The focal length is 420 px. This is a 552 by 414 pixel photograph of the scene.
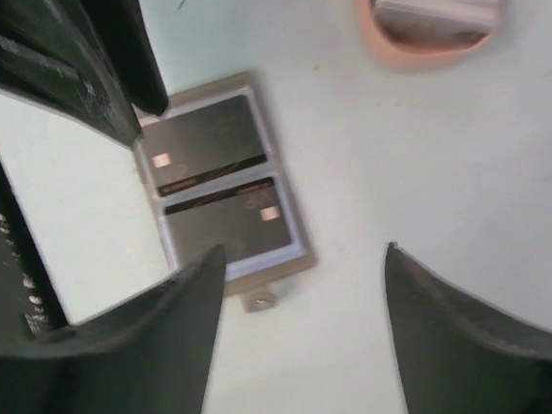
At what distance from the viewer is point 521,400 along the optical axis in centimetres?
5.1

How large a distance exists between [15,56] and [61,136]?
0.484 feet

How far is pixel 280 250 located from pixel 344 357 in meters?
0.10

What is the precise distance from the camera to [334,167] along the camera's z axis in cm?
32.8

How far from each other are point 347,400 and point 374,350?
4.5cm

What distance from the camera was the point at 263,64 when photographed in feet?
1.08

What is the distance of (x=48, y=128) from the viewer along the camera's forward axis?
1.065 ft

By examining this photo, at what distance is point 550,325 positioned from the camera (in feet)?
1.07

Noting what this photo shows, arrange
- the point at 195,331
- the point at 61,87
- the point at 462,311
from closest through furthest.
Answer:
the point at 462,311 → the point at 195,331 → the point at 61,87

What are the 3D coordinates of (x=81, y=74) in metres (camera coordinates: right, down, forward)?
(-0.084, -0.057, 0.187)

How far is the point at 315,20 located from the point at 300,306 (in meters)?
0.23

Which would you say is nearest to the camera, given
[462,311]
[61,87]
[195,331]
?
[462,311]

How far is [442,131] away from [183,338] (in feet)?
0.97

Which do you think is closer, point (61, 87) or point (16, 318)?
point (61, 87)

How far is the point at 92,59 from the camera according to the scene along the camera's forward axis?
0.591 feet

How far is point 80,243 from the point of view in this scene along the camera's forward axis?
0.32m

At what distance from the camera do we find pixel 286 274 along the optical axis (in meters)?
0.32

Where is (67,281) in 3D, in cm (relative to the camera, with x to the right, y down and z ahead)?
(-15.5, 5.6, 32.2)

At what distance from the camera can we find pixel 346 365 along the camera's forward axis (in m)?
0.32

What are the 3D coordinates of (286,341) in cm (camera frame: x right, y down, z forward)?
(0.9, 10.5, 32.4)

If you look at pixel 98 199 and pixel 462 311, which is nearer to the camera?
pixel 462 311

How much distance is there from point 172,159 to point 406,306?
250 mm

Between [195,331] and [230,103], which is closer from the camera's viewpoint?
[195,331]
